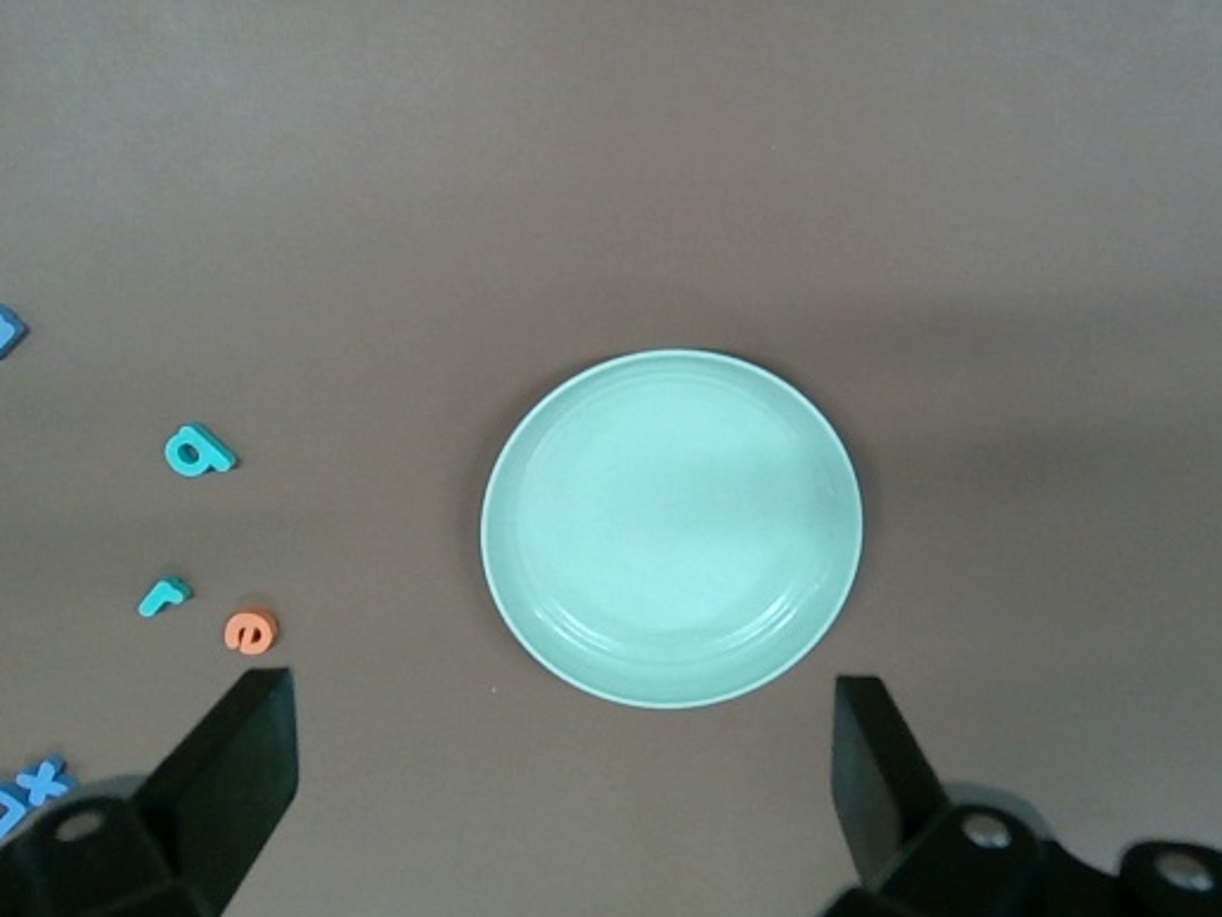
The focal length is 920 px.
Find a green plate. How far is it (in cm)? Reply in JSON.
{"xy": [671, 524], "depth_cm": 49.6}
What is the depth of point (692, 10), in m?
0.446
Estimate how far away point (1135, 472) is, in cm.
49.7
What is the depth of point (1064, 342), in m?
0.482
